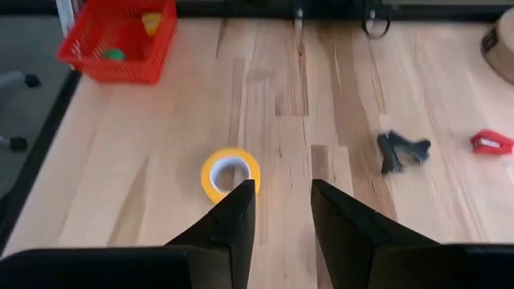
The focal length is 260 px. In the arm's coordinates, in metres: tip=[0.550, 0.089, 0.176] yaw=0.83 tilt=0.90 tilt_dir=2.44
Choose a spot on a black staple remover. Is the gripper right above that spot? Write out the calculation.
Black staple remover: pixel (389, 151)
Spot straight below the gripper: (281, 252)
Error right in the image: about 0.123 m
Error up in the image: about 0.101 m
Image right, in the arm's axes = (cos(yaw), sin(yaw)) = (cos(0.83), sin(0.83)) = (0.675, 0.738)
Image up, in the arm's axes = (-sin(yaw), cos(yaw)) = (-0.738, 0.675)
Move = error right * image right + error up * image up = 0.123 * (0.675, 0.738) + 0.101 * (-0.738, 0.675) = (0.008, 0.159) m
New position = tip + move = (0.550, 0.089) + (0.008, 0.159) = (0.558, 0.248) m
Length of the move = sqrt(0.008^2 + 0.159^2) = 0.159 m
Lined up (within 0.02 m)? 0.159 >= 0.02, so no
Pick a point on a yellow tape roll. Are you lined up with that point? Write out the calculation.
Yellow tape roll: pixel (230, 173)
Spot straight below the gripper: (281, 252)
Error right in the image: about -0.054 m
Error up in the image: about 0.083 m
Image right, in the arm's axes = (cos(yaw), sin(yaw)) = (cos(0.83), sin(0.83)) = (0.675, 0.738)
Image up, in the arm's axes = (-sin(yaw), cos(yaw)) = (-0.738, 0.675)
Move = error right * image right + error up * image up = -0.054 * (0.675, 0.738) + 0.083 * (-0.738, 0.675) = (-0.098, 0.016) m
New position = tip + move = (0.550, 0.089) + (-0.098, 0.016) = (0.452, 0.105) m
Length of the move = sqrt((-0.098)^2 + 0.016^2) = 0.099 m
Lined up (within 0.02 m)? 0.099 >= 0.02, so no
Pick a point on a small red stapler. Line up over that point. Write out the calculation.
Small red stapler: pixel (491, 142)
Spot straight below the gripper: (281, 252)
Error right in the image: about 0.246 m
Error up in the image: about 0.114 m
Image right, in the arm's axes = (cos(yaw), sin(yaw)) = (cos(0.83), sin(0.83)) = (0.675, 0.738)
Image up, in the arm's axes = (-sin(yaw), cos(yaw)) = (-0.738, 0.675)
Move = error right * image right + error up * image up = 0.246 * (0.675, 0.738) + 0.114 * (-0.738, 0.675) = (0.082, 0.258) m
New position = tip + move = (0.550, 0.089) + (0.082, 0.258) = (0.632, 0.347) m
Length of the move = sqrt(0.082^2 + 0.258^2) = 0.271 m
Already lined up (within 0.02 m)? 0.271 >= 0.02, so no
